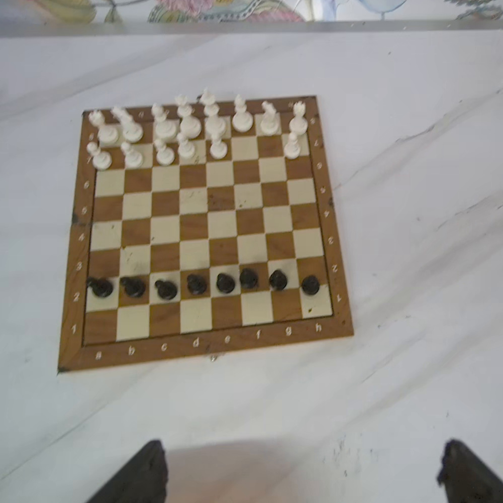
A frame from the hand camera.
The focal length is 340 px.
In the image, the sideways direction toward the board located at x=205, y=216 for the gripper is left.
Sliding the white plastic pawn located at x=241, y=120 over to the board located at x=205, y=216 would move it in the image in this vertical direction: down.
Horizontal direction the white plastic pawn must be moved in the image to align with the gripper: right.
